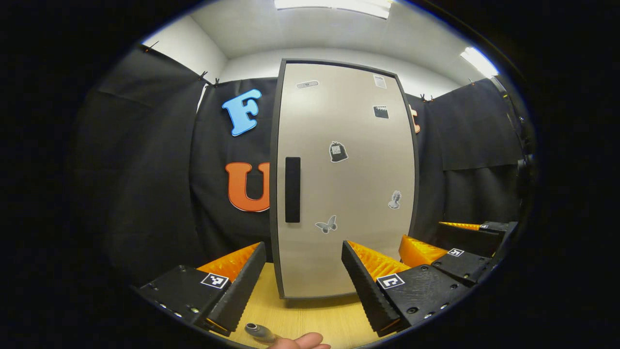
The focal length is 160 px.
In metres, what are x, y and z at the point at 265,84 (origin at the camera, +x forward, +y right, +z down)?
(0.810, -0.280, -0.682)

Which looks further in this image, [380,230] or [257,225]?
[257,225]

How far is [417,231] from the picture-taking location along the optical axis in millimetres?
789

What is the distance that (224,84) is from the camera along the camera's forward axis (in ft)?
2.527

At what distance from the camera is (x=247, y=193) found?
74.0 centimetres

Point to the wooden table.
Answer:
(310, 320)

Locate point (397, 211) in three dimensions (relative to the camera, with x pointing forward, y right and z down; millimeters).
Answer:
(325, 218, 96)

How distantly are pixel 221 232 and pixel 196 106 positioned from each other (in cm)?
87.8

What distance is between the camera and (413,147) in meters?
0.328

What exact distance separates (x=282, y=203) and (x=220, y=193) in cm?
60.0

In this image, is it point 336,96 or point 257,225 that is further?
point 257,225

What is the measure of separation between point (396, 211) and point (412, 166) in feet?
0.451

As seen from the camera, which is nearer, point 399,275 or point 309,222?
point 399,275

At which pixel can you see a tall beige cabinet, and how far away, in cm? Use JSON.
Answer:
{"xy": [344, 184], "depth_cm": 31.6}

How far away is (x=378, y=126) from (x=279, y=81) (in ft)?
0.893

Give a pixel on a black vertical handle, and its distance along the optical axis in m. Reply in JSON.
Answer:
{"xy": [292, 189], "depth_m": 0.284}

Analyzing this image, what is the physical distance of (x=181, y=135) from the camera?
61.2 centimetres

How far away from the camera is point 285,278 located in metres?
0.306

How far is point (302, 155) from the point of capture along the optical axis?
1.014 feet

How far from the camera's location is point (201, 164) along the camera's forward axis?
2.348 feet
